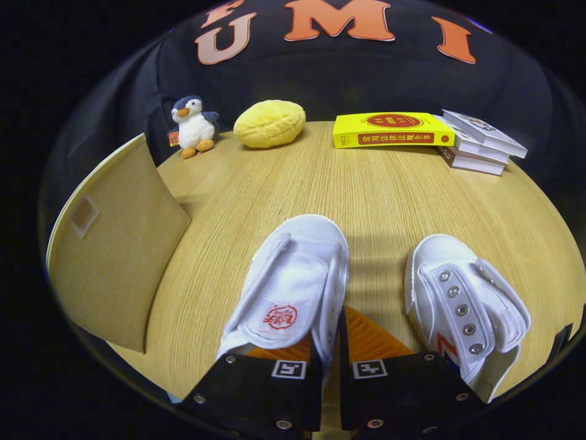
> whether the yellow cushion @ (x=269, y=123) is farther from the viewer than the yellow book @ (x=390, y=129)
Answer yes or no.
Yes.
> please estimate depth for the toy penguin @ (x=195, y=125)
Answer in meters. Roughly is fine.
0.47 m.
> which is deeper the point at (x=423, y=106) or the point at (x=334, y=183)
The point at (x=423, y=106).
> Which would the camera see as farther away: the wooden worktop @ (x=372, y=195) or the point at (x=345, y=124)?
The point at (x=345, y=124).
